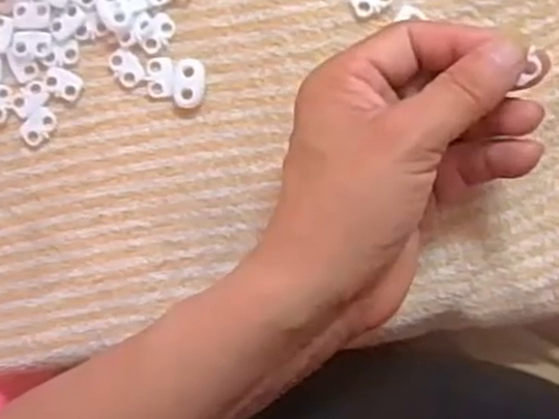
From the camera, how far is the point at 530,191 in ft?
1.19

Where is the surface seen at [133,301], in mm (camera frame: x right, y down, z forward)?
(-70, 44, 376)

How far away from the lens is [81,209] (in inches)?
14.71

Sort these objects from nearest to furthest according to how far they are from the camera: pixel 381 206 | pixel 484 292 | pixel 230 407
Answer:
pixel 381 206
pixel 230 407
pixel 484 292

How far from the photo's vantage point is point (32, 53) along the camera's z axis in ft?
1.22

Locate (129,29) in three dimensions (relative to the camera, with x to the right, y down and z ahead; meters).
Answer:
(-0.069, -0.083, 0.368)

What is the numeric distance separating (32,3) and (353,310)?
207mm

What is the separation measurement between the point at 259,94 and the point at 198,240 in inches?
2.89

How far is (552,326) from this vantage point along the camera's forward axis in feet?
1.34

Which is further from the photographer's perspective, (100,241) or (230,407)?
(100,241)

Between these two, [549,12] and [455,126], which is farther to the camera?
[549,12]

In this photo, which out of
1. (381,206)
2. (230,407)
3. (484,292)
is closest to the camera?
(381,206)

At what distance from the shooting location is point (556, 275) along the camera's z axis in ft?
1.21

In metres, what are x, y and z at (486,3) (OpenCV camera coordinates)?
(0.092, -0.092, 0.370)

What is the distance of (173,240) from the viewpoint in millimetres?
373

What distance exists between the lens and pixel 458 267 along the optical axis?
0.36m

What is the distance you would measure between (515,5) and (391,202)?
0.464 feet

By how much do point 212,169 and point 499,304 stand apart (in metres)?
0.15

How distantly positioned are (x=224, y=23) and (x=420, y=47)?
99 millimetres

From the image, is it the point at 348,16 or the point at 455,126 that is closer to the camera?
the point at 455,126

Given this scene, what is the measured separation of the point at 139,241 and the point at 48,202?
4.8 centimetres

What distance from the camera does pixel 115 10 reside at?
0.36 metres

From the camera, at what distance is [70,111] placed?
1.229 feet
